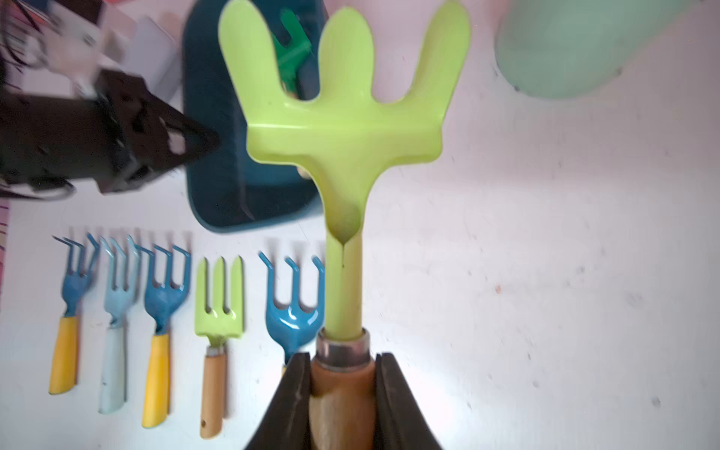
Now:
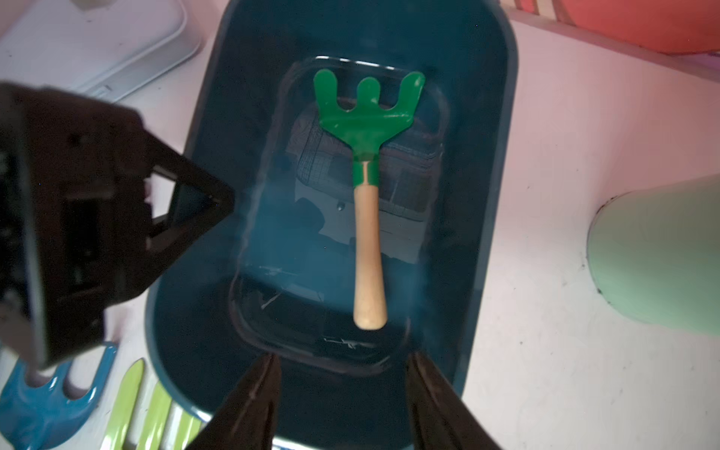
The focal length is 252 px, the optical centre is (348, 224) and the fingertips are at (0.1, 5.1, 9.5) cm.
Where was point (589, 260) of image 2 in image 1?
[500, 66]
